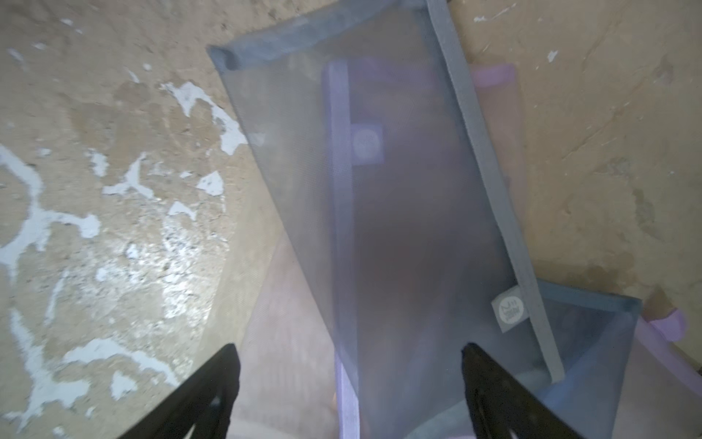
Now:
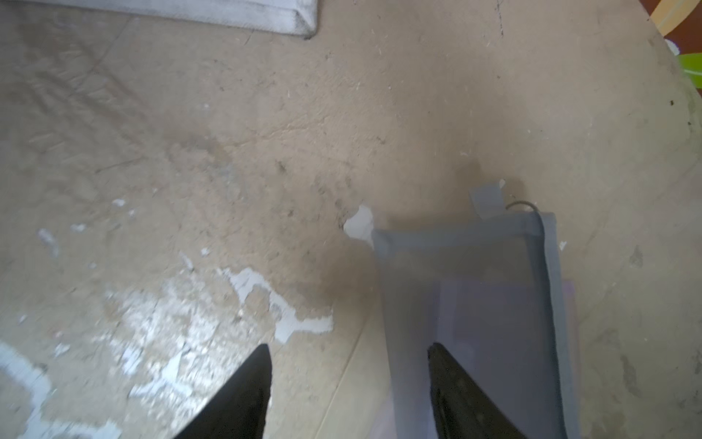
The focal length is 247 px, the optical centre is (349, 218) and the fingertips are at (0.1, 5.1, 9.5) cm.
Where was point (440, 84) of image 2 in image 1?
out of view
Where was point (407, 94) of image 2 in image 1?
out of view
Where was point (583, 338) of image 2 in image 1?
[576, 167]
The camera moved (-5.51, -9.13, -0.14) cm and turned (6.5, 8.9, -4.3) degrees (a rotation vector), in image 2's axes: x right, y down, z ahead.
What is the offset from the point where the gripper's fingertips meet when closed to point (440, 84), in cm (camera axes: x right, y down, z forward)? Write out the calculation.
Same point in image 1: out of view, so can't triangulate
Estimated depth ≈ 17.2 cm
Right of the camera ≈ 6.4 cm
Down from the camera ≈ -8.7 cm
From the fingertips = (right, down, depth) - fingertips = (6.4, -8.7, 17.2) - (0.1, 5.1, 9.5) = (6.3, -13.8, 7.7) cm
Is that point where the fingertips would close? no
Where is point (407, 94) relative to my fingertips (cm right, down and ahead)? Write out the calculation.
Same point in image 1: out of view, so can't triangulate
Estimated depth ≈ 16.6 cm
Right of the camera ≈ 3.9 cm
Down from the camera ≈ -7.8 cm
From the fingertips = (right, down, depth) - fingertips = (3.9, -7.8, 16.6) - (0.1, 5.1, 9.5) = (3.8, -12.9, 7.1) cm
Is that point where the fingertips would close? no
